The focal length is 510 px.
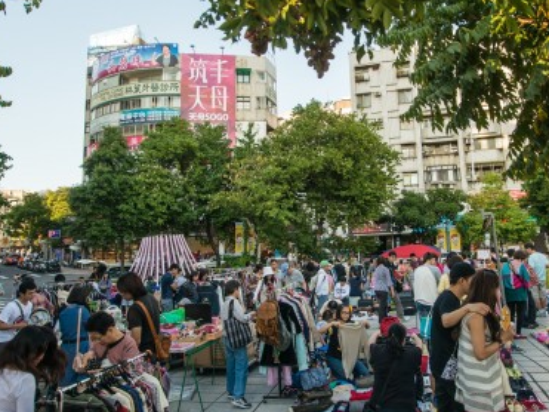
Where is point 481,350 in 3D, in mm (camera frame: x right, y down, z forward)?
(1573, 1093, 3827)

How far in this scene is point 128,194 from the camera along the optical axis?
31.3 m

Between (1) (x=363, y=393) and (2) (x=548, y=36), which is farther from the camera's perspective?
(1) (x=363, y=393)

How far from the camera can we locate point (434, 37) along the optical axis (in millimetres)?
5662

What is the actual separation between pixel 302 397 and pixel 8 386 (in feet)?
13.6

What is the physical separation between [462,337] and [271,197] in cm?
2259

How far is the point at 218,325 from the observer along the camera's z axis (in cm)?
936

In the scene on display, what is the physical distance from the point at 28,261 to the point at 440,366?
5789 cm

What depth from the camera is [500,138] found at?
43.6 meters

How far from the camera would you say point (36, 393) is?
373 centimetres

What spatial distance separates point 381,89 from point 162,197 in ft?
85.8

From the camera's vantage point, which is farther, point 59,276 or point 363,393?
point 59,276

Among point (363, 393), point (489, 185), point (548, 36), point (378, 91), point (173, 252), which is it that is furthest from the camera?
point (378, 91)

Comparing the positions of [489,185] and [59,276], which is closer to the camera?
[59,276]

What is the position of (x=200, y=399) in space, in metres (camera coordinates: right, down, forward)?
(-0.99, 2.61, 7.12)

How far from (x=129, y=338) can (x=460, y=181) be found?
142ft

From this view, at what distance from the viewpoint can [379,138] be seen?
29769mm

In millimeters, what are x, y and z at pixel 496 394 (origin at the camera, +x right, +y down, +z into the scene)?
(1675, 1421, 3807)

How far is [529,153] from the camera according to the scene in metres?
4.16

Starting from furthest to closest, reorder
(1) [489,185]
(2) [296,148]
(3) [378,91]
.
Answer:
(3) [378,91] > (1) [489,185] > (2) [296,148]

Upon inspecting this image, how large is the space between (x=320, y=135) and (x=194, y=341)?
71.8 ft

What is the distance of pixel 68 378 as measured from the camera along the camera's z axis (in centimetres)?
638

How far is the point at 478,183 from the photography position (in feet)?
145
